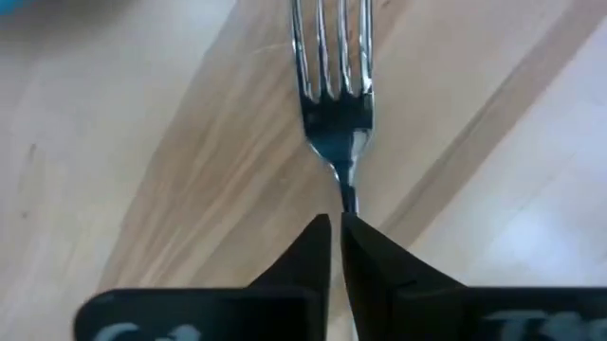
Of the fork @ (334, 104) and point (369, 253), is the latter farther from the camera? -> no
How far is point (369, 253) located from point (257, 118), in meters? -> ~0.06 meters
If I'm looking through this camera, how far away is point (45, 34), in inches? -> ~4 inches
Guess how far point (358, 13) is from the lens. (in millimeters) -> ~92 millimeters
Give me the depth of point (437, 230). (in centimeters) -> ~12 centimeters
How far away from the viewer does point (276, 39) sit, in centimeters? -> ~9 centimeters
